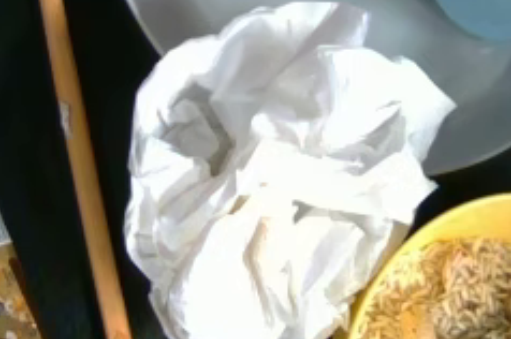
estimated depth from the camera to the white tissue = 7.2 inches
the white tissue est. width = 3.1 inches
